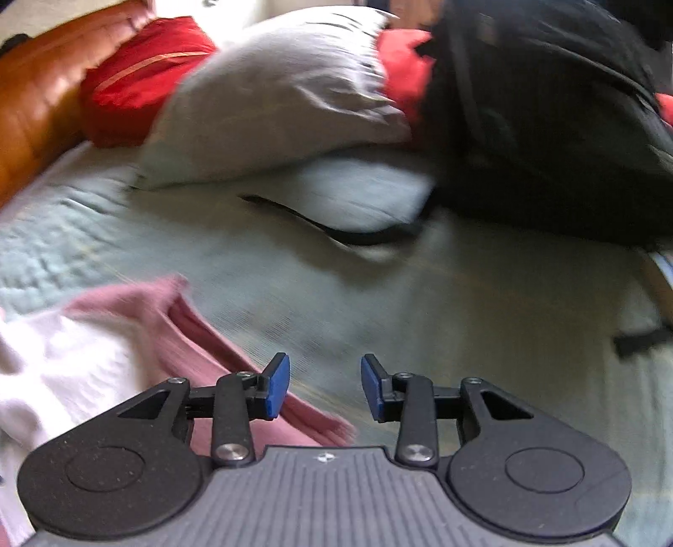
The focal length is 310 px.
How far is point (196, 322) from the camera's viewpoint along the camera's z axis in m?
0.232

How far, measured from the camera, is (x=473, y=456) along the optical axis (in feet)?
0.184

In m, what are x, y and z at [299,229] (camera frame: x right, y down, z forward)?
(-0.030, -0.063, 0.323)

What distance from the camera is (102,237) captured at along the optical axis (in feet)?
1.208

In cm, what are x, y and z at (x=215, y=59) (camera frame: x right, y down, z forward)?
(-20.3, -41.7, 42.7)

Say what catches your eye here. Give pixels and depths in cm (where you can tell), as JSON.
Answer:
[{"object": "black strap", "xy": [332, 229], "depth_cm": 30.6}, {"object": "teal quilt", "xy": [421, 320], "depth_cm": 23.8}, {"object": "wooden headboard", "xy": [38, 114]}]

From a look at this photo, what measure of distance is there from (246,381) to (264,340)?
141 mm

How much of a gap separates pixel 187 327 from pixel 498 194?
0.293m

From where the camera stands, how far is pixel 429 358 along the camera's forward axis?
0.708 feet

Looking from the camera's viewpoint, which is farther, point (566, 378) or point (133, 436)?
point (566, 378)

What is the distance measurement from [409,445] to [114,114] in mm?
898

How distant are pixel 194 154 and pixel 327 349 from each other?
1.160 feet

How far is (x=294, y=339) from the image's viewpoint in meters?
0.238

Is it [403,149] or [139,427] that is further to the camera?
[403,149]

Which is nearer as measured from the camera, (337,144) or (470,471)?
(470,471)

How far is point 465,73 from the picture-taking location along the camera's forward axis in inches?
8.05

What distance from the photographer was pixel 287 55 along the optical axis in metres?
0.352

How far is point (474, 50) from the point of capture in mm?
195
